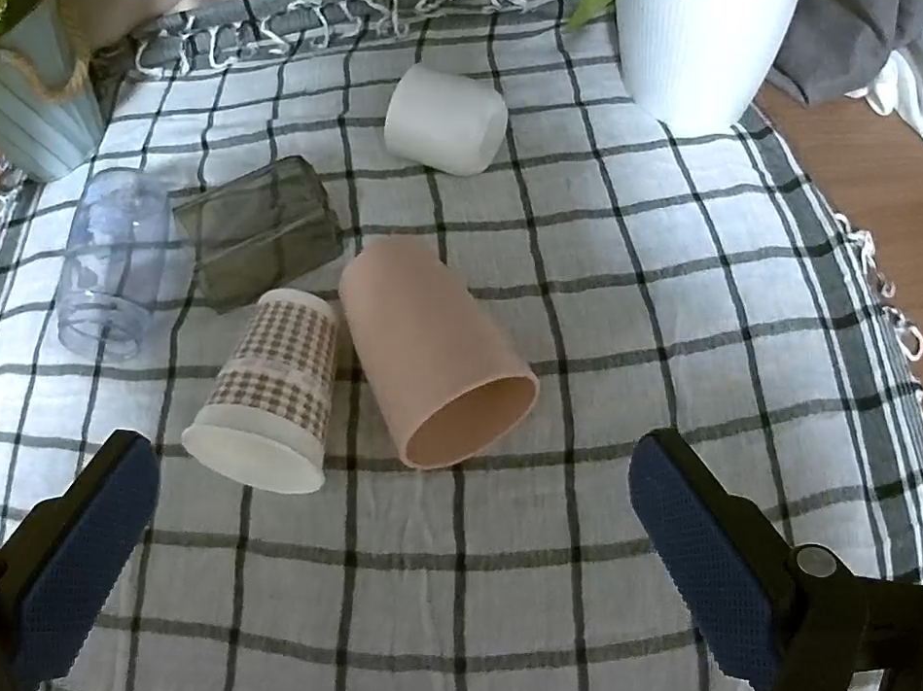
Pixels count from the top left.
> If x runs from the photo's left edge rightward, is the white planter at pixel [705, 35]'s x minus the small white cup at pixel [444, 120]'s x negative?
No.
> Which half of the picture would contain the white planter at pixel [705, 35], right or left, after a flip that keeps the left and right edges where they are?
Right.
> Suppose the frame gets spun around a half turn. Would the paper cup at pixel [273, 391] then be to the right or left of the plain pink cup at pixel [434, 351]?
Right.
